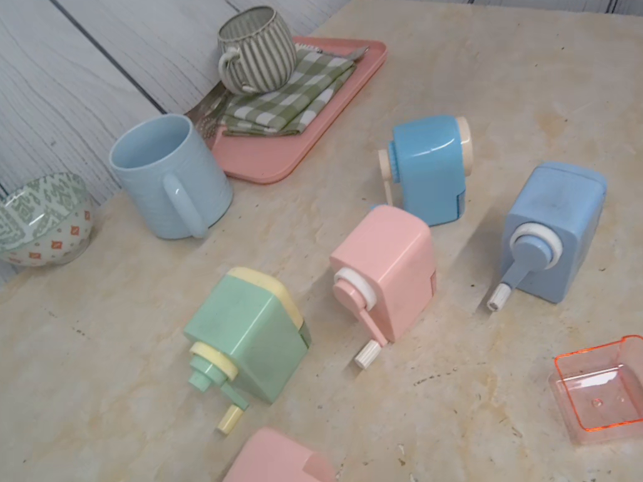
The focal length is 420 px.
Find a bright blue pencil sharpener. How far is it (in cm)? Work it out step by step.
Position in the image: (426, 160)
Edge pixels: (382, 179), (472, 164)
Size in the image = √((472 − 382)² + (179 − 164)²) = 91 px
Physical size ≈ 7.7 cm
Depth = focal length × physical size ÷ size in the image = 420 × 7.7 ÷ 91 = 35.5 cm
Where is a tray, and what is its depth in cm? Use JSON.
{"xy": [260, 160], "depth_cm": 50.3}
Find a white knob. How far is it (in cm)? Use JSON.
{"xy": [501, 293], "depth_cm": 31.9}
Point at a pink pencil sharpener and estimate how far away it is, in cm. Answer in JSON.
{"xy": [384, 262], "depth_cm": 28.1}
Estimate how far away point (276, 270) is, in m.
0.396
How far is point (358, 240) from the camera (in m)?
0.296
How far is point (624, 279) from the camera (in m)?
0.333
